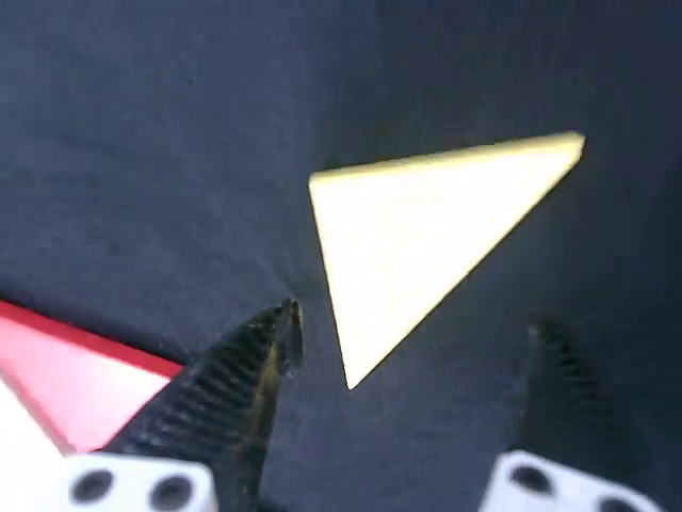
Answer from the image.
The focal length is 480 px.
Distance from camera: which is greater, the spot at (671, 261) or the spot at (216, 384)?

spot at (671, 261)

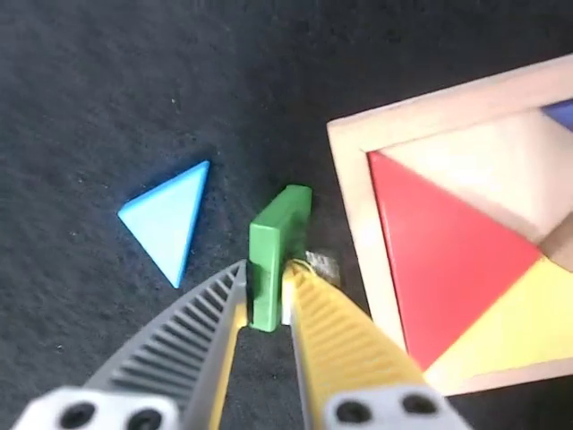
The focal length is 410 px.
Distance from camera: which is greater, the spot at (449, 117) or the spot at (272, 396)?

spot at (272, 396)

